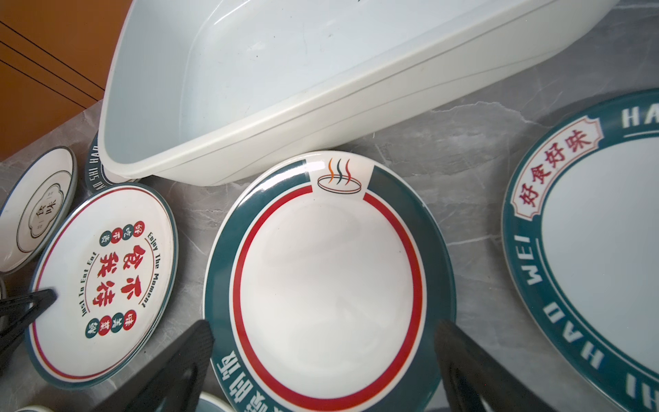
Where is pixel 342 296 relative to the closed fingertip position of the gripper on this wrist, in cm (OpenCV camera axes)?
(1.7, 2.1, 8.8)

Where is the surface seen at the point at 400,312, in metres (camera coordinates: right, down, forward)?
(0.055, 0.074, 0.161)

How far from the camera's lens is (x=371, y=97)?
6.15 inches

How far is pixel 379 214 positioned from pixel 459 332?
4.33 inches

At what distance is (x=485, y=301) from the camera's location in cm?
15.4

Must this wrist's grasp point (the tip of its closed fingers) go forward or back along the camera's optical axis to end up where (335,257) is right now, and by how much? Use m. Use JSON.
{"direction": "forward", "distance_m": 0.099}

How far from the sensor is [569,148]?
0.153 m

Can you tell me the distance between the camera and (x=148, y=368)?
6.8 cm

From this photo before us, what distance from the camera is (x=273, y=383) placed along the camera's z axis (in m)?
0.174

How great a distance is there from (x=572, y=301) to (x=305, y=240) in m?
0.177

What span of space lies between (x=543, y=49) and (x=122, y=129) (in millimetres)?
367

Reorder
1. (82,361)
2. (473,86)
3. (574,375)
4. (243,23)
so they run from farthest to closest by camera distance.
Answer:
(243,23)
(82,361)
(473,86)
(574,375)

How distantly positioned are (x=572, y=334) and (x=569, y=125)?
12.0 centimetres

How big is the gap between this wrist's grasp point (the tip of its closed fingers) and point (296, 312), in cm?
10.6

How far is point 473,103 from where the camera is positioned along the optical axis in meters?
0.197

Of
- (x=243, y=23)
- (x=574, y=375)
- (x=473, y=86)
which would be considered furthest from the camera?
(x=243, y=23)

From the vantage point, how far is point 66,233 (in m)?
0.309

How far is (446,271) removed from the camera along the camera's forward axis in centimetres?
14.8

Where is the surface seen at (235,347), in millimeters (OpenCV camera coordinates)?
(-71, 115, 190)

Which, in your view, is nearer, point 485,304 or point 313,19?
point 485,304

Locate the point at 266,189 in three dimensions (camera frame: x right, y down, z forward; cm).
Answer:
(-5.3, -0.9, 22.2)

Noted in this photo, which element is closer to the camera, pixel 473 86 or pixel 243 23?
pixel 473 86

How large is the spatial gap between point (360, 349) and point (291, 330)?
58 millimetres

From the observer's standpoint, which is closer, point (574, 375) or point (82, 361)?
point (574, 375)

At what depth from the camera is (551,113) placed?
0.174 metres

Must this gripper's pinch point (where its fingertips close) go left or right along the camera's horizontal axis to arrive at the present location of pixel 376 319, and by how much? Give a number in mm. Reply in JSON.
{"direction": "right", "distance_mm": 40}

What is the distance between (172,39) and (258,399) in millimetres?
416
